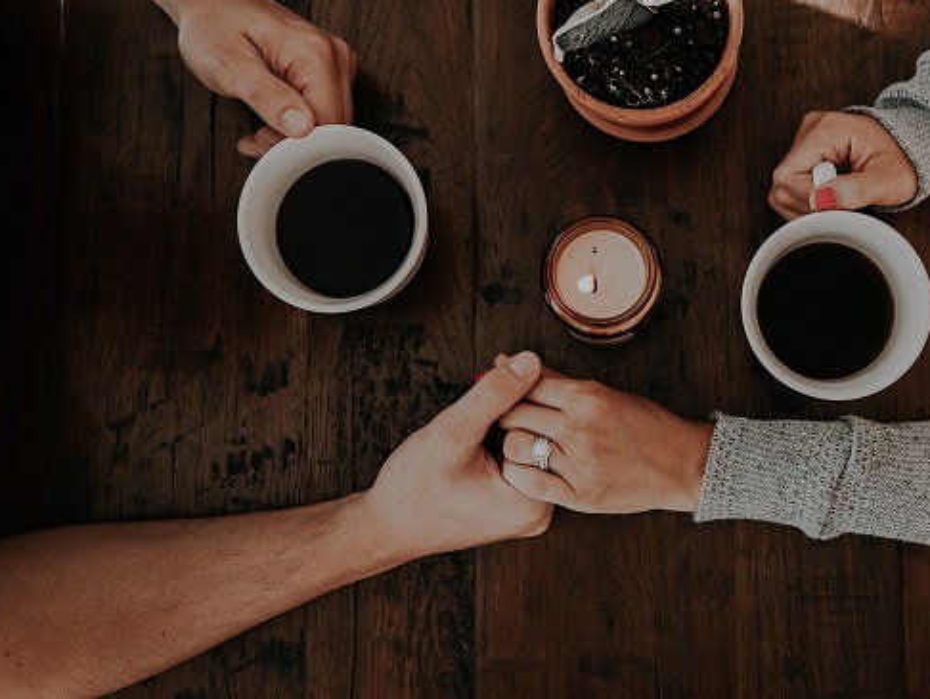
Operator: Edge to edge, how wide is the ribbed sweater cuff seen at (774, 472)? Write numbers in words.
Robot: eight centimetres
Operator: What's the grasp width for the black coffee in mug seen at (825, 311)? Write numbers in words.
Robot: seven centimetres
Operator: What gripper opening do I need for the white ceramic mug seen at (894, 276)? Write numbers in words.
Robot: ten centimetres
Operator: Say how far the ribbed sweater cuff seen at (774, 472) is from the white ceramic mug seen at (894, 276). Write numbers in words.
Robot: twelve centimetres
